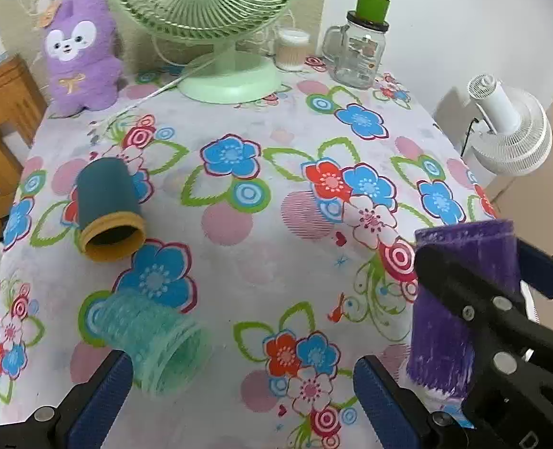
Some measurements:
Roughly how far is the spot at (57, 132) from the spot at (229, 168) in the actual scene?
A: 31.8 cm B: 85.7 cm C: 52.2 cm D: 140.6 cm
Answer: A
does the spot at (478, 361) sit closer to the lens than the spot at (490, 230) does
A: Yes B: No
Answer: A
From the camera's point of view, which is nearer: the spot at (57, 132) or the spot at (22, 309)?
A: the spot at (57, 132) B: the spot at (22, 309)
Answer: B
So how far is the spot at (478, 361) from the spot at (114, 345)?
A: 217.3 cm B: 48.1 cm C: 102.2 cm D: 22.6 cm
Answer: D
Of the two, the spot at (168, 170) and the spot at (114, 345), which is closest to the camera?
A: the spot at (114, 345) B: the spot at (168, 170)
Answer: A
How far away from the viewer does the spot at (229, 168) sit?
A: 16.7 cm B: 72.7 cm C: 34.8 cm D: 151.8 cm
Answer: C
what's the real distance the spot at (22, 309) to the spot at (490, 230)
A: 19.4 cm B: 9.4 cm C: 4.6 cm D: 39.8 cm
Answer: D
